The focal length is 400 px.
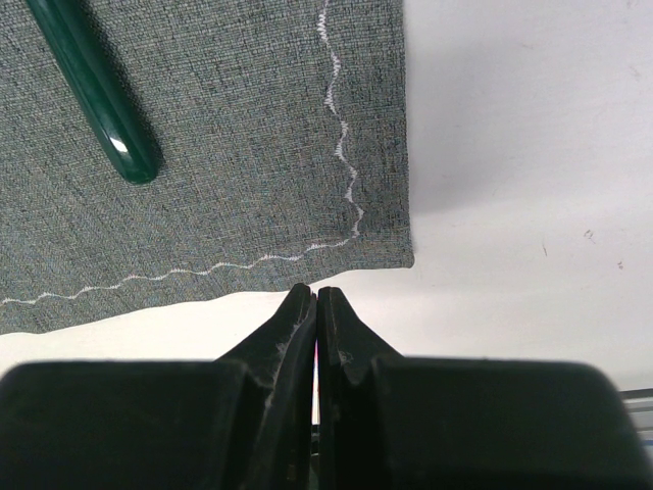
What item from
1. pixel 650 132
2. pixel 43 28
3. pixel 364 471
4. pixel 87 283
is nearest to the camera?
pixel 364 471

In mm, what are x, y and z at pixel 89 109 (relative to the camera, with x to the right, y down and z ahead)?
(-76, -43, 128)

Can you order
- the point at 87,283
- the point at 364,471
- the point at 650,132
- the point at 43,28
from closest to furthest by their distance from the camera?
the point at 364,471
the point at 43,28
the point at 650,132
the point at 87,283

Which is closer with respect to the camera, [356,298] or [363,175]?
[363,175]

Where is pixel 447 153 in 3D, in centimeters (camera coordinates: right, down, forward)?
(4.6, -3.3, 14.9)

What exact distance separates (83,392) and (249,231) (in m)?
0.14

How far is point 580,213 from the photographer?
0.17 m

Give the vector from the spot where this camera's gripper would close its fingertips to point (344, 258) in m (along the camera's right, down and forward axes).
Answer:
(0.012, -0.011, 0.031)

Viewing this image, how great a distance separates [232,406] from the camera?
3.3 centimetres

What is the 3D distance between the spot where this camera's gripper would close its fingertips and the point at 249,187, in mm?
49

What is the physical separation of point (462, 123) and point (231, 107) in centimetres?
8.1

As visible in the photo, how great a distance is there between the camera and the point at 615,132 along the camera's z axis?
144 mm

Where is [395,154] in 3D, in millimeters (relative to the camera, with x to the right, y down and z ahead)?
(26, -32, 148)

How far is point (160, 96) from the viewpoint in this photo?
13.5cm

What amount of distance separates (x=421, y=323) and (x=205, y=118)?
14.4 cm

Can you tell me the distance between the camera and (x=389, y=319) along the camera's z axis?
207 mm

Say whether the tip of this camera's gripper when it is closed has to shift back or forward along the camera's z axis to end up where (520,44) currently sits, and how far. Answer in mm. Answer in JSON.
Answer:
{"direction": "back", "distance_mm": 24}

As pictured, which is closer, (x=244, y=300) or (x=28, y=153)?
(x=28, y=153)

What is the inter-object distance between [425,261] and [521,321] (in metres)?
0.07

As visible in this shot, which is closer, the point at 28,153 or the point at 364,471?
the point at 364,471

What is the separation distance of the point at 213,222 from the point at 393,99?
87 mm

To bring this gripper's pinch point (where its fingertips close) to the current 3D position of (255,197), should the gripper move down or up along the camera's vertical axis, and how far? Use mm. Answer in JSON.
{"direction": "up", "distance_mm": 36}

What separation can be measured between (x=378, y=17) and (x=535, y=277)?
138 mm

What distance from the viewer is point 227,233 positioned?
17.1 centimetres

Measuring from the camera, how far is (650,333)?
0.22 meters

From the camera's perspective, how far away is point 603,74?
0.429 ft

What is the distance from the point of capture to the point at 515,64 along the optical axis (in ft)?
0.42
